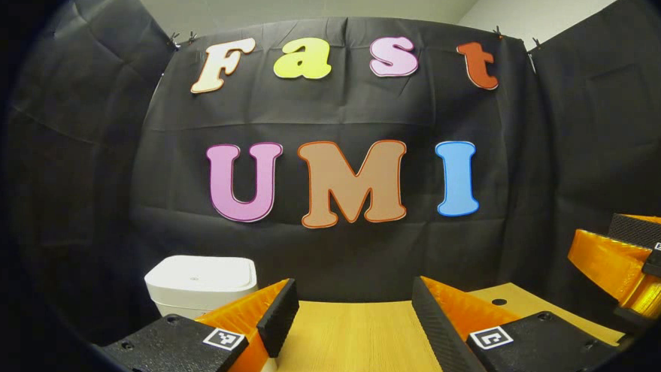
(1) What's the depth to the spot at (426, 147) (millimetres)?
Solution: About 687 millimetres.
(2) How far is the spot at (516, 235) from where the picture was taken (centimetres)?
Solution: About 61.6 centimetres from the camera.
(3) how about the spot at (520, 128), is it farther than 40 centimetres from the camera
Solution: yes
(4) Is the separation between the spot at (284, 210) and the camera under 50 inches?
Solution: yes
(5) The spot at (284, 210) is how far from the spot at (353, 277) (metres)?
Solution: roughly 0.328 metres
